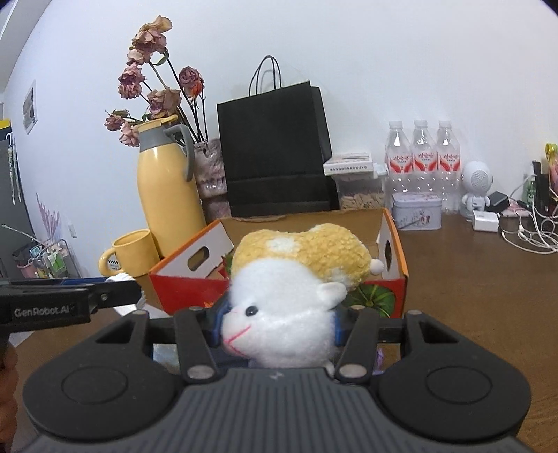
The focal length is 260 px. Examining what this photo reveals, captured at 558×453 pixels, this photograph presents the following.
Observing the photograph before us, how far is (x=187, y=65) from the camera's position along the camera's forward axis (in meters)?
0.650

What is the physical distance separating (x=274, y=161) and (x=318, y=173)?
0.104m

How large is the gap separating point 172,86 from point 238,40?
26.0cm

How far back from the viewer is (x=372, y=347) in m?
0.067

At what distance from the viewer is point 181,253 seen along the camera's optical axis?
401mm

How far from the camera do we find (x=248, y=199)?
24.88 inches

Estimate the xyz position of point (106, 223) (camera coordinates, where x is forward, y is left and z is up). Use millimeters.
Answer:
(1082, 844, 45)

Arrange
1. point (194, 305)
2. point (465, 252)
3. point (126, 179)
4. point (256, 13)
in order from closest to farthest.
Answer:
point (194, 305) < point (465, 252) < point (256, 13) < point (126, 179)

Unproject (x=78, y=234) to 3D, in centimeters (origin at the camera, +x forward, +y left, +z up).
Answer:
(125.5, 122.4, -1.2)

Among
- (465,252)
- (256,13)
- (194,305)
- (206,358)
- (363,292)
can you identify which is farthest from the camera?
(256,13)

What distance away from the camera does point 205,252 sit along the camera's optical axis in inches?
18.29

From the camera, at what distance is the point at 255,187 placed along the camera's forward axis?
613 mm

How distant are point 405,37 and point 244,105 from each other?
17.28 inches

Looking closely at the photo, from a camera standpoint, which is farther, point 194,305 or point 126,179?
point 126,179

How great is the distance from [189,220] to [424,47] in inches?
27.64

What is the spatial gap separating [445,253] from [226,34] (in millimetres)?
772

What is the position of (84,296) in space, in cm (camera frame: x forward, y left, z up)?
(10.1, 9.7, -3.2)

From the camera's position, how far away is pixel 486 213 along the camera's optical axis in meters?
0.428

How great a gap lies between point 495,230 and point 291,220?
1.419 feet

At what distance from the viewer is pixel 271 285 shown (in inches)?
4.59

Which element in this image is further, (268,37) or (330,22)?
(268,37)

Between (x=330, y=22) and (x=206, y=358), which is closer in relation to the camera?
(x=206, y=358)

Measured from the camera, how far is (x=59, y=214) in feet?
4.250
